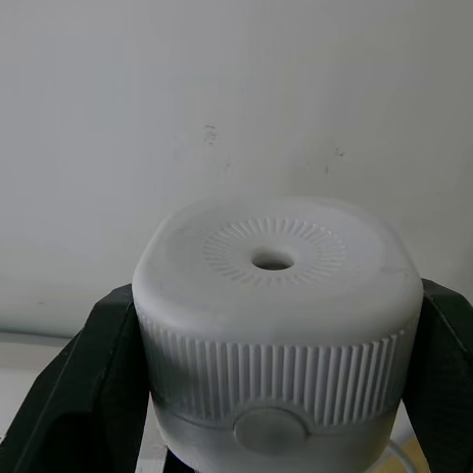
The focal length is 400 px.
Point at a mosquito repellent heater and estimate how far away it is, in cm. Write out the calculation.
Position in the image: (279, 303)
Edges: (143, 340), (413, 340)
Size in the image = 413 - 143 = 270 px
Real size ~ 4.9 cm
Depth = focal length * real size / size in the image = 400 * 4.9 / 270 = 7.3 cm
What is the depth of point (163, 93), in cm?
17.1
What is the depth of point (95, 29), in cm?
15.3
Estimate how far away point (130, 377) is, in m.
0.07
